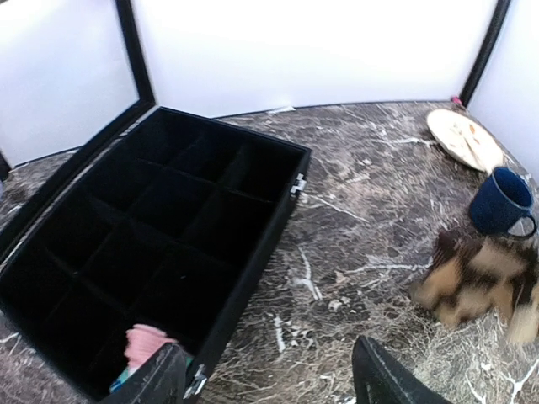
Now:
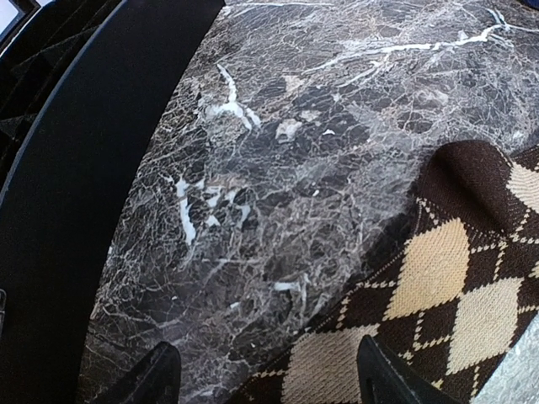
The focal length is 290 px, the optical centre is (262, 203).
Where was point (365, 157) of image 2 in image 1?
[365, 327]
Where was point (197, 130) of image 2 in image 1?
[287, 290]
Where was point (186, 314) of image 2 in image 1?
[276, 384]
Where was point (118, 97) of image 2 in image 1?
[259, 266]
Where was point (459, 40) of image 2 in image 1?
[427, 264]
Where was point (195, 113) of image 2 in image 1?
[286, 278]
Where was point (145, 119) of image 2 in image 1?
[259, 275]
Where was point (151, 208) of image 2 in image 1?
[258, 328]
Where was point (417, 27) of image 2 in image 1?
[408, 252]
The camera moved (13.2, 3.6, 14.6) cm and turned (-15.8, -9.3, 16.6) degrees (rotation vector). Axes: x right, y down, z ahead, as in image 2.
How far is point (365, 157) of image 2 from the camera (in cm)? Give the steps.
In image 1: (365, 327)
Lens distortion: too large to triangulate
Depth: about 13.6 cm
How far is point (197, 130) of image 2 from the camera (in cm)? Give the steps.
In image 1: (287, 290)
Lens distortion: small
Corrected for the turn = (287, 290) rotated by (15.8, 9.3, -16.6) degrees = (346, 193)
Parallax in x = 346 - 197 = 149 px
Pixels from centre = 346 - 262 = 84 px
Depth = (focal length * move right - pixels from centre * move ahead) / parallax = (290 * 13.2 - 84 * 14.6) / 149 = (3828 - 1226.4) / 149 = 2601.6 / 149 = 17.5 cm
